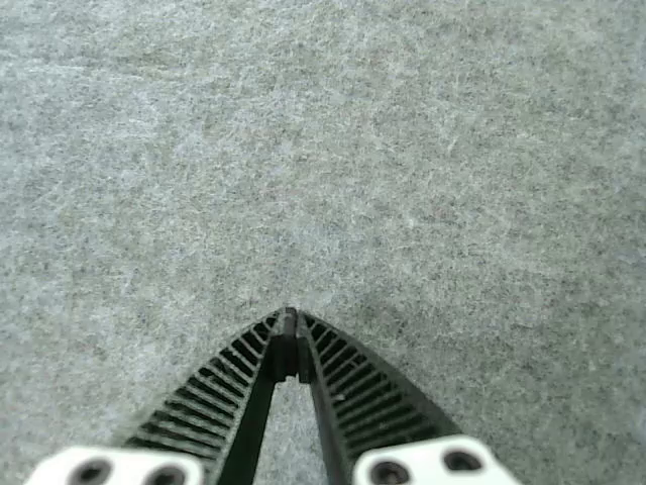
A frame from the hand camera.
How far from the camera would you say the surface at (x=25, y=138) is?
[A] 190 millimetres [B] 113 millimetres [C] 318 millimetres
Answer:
[A] 190 millimetres
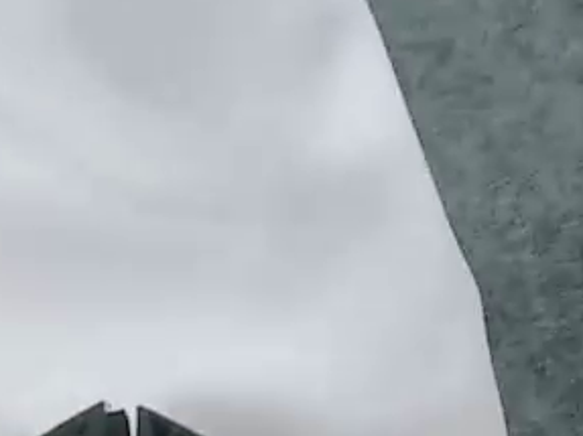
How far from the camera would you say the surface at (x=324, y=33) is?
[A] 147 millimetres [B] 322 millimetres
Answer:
[A] 147 millimetres
